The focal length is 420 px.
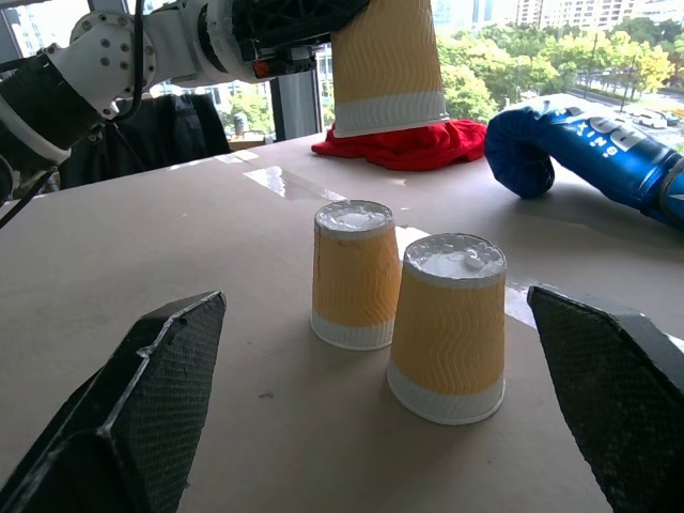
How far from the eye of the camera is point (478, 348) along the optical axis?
0.698ft

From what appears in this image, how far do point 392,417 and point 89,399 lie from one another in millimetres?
193

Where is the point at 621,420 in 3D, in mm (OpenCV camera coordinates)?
(47, 26, 69)

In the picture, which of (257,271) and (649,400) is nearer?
(649,400)

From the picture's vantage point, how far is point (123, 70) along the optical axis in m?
0.281

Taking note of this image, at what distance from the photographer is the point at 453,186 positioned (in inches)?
21.46

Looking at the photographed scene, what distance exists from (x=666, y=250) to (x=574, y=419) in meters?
0.371

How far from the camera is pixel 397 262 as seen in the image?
10.76 inches

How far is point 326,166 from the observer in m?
0.664

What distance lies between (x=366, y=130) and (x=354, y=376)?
0.146 meters

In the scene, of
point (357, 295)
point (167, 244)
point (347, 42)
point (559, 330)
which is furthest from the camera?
point (167, 244)

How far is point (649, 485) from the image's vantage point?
0.207 feet

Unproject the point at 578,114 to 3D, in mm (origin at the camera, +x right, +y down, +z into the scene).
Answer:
(242, -143, 418)

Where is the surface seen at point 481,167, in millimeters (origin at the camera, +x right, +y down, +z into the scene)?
(210, -131, 608)

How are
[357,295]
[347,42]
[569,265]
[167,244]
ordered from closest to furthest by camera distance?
[347,42], [357,295], [569,265], [167,244]

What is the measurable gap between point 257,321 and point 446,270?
16.0cm

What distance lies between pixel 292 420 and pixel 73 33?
0.279 meters

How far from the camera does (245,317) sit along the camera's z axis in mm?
323

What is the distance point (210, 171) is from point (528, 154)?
1.540ft

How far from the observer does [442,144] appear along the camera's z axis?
595mm

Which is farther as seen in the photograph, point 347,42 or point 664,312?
point 664,312

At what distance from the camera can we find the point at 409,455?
0.682ft

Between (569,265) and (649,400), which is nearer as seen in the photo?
(649,400)
